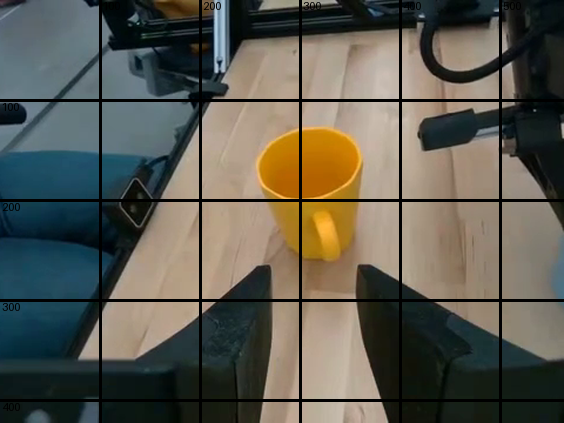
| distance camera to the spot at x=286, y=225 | 33.6 centimeters |
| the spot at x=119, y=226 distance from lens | 41.4 centimeters |
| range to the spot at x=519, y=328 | 29.9 centimeters |
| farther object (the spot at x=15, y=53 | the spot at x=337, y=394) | the spot at x=15, y=53 |
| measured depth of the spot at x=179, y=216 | 44.1 centimeters |
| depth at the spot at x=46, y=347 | 48.1 centimeters |
